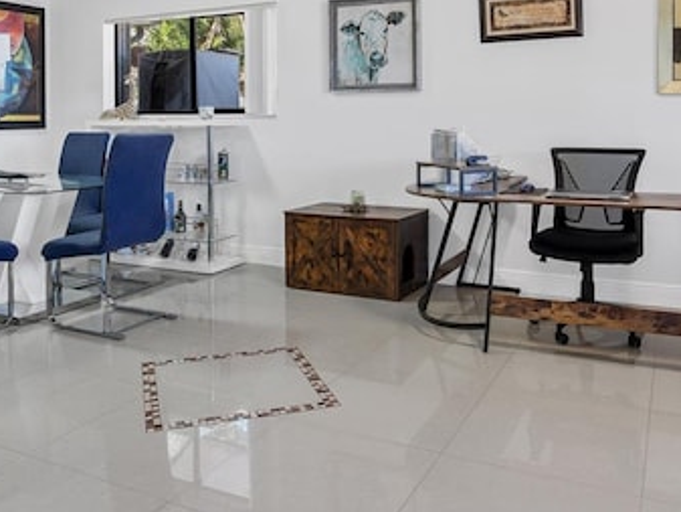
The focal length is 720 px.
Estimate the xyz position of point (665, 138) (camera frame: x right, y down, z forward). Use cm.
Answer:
(203, -74, 451)

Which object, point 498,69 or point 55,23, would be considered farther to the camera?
point 55,23

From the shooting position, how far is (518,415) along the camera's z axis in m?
2.97

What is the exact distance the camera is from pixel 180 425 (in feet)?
9.41

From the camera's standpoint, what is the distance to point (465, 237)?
5.23 m

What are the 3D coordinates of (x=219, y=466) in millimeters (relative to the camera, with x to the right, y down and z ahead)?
(-416, 712, 2531)

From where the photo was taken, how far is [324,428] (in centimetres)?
286

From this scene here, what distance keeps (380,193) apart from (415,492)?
333 centimetres

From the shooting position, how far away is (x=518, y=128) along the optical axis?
193 inches

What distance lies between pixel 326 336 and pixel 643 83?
2552mm

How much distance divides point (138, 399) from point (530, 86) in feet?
10.7

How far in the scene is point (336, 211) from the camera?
5167 millimetres

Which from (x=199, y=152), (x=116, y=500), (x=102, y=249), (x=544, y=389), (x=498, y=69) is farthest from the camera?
(x=199, y=152)

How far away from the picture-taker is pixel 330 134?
5.59 m

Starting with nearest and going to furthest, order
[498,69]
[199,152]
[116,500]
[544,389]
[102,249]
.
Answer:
1. [116,500]
2. [544,389]
3. [102,249]
4. [498,69]
5. [199,152]

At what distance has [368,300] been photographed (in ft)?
16.0

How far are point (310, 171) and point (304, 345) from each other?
2.13 m

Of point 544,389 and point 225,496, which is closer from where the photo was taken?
point 225,496

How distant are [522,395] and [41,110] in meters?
5.48

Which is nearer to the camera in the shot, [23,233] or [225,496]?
[225,496]

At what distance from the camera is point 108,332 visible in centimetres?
408

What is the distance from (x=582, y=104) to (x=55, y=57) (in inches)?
194

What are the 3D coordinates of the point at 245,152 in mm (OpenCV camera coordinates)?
(-795, -866, 5984)
